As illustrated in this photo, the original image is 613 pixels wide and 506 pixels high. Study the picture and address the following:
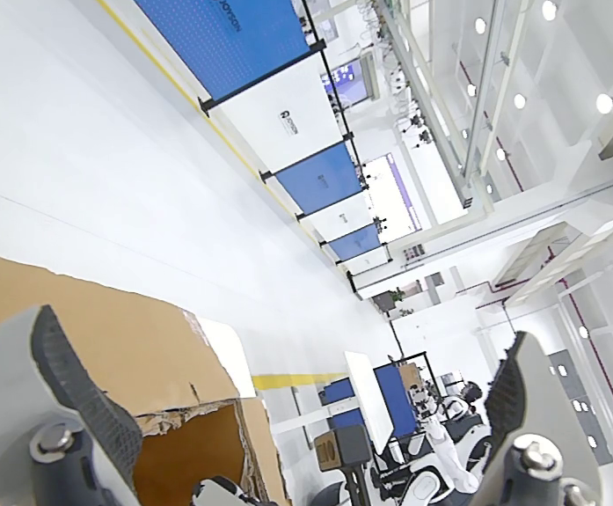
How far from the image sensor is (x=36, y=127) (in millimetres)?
1640

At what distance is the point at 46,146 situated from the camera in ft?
5.382

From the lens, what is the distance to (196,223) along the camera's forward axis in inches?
108.43

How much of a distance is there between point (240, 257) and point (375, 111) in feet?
14.586

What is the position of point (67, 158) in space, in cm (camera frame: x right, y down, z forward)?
(-96.8, -38.2, 174.3)

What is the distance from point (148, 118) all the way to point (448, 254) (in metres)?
4.917

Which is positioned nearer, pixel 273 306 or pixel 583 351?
pixel 273 306

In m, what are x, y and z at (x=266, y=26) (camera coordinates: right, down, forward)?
(-0.304, -1.719, 3.464)

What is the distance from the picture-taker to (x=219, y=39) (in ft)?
11.217

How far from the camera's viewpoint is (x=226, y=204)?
11.447 ft

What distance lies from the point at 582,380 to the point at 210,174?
24.902ft

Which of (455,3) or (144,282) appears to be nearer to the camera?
(144,282)

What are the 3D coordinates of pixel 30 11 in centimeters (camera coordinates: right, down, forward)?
(-122.6, -107.6, 195.1)

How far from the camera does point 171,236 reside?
7.683 ft

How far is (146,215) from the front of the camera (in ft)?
7.145

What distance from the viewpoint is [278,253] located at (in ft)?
14.473

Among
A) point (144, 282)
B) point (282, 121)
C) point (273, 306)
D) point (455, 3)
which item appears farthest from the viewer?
point (455, 3)

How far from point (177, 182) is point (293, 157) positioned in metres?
2.522

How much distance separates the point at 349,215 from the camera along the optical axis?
6.289m

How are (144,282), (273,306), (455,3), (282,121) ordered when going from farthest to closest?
(455,3) > (282,121) > (273,306) > (144,282)

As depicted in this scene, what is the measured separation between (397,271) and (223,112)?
12.592 ft

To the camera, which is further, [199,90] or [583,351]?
[583,351]

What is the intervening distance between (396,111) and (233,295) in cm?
509.1
